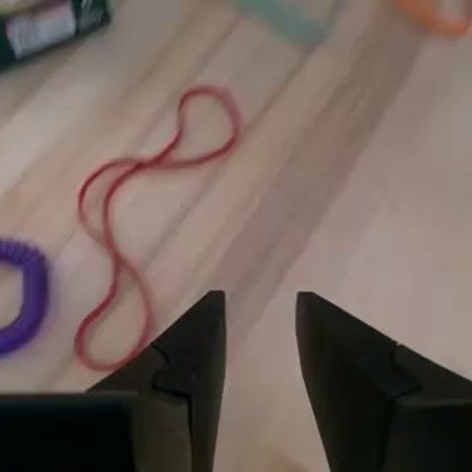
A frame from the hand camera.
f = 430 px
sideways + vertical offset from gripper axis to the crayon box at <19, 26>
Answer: left by 10.0 centimeters and up by 8.0 centimeters
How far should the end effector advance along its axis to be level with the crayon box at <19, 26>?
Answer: around 10.5 centimeters
